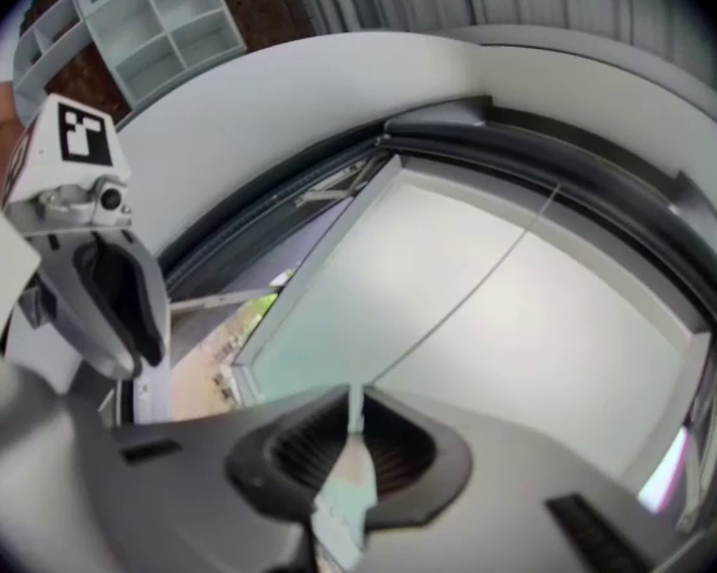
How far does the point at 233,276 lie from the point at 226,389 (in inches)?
64.27

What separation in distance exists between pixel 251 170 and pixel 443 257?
44.3cm

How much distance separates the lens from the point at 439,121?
0.34 metres

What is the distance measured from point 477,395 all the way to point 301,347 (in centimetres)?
38.5

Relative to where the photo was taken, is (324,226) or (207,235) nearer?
(207,235)

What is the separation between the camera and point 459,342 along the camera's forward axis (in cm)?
29.5

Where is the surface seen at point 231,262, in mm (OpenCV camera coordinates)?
(-284, -56, 389)

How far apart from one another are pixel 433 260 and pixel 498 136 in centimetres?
26.4

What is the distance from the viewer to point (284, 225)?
425 mm

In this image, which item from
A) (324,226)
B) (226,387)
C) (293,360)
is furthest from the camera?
(226,387)

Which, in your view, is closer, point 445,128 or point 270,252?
point 445,128

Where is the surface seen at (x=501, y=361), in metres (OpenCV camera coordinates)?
(0.224, 0.116, 0.252)

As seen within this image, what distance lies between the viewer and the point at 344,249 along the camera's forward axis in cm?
49.5

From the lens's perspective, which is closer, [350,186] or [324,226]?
[350,186]

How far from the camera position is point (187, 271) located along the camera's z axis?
1.009ft

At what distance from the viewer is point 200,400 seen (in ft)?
3.98

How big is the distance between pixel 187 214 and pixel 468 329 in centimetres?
58.7

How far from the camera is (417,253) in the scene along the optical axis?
387 mm

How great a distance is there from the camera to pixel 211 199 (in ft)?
1.10

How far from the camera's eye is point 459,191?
381 mm

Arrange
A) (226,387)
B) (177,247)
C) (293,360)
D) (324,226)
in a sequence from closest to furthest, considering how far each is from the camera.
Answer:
1. (177,247)
2. (293,360)
3. (324,226)
4. (226,387)

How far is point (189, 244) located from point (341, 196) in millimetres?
364

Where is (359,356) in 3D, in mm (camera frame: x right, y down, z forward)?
(3, 140, 372)
